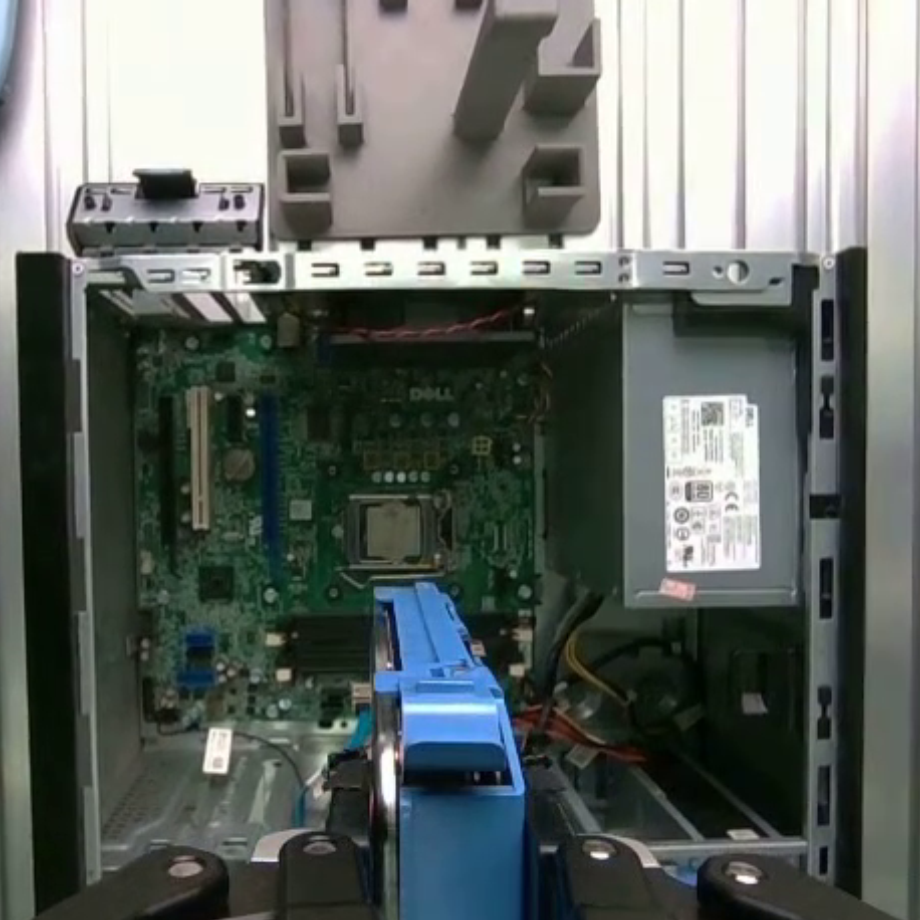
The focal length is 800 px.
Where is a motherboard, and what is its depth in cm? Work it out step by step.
Pixel: (316, 467)
Edges: (138, 523), (534, 518)
Apparent size = √((534 - 138)² + (523 - 518)²) = 396 px
Real size ≈ 24.5 cm
Depth = focal length · real size / apparent size = 800 · 24.5 / 396 = 49.5 cm
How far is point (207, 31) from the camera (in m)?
0.50
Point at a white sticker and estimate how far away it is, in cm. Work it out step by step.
Pixel: (712, 430)
Edges: (710, 396), (713, 568)
Apparent size = √((713 - 710)² + (568 - 396)²) = 172 px
Real size ≈ 7.7 cm
Depth = focal length · real size / apparent size = 800 · 7.7 / 172 = 35.8 cm
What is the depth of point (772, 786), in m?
0.39
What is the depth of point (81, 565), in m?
0.34
